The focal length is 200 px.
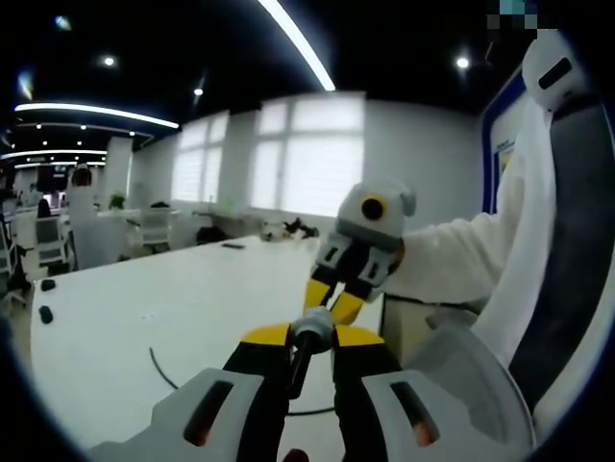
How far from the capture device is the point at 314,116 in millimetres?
2375

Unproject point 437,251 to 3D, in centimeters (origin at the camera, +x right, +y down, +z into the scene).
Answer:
(19.0, 2.9, 25.9)

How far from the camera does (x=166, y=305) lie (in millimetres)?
518

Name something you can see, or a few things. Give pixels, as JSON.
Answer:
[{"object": "dark ceiling", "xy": [404, 38]}]

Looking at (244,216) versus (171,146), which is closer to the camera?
(244,216)

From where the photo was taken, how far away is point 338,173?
7.801 ft

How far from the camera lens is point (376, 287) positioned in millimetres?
182

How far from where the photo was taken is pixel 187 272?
2.647ft

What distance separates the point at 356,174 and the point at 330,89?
43.83 inches

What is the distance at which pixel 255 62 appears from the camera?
1.941m

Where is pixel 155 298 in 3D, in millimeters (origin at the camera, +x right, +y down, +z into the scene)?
(-542, 233, 532)

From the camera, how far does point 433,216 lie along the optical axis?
79.98 inches

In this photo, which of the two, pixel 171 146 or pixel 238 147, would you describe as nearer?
pixel 238 147

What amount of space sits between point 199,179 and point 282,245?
2568 mm

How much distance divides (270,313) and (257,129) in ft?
9.198

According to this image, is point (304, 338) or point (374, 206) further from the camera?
point (374, 206)

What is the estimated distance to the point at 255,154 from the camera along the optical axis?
2726mm

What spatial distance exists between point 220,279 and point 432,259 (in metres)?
0.809
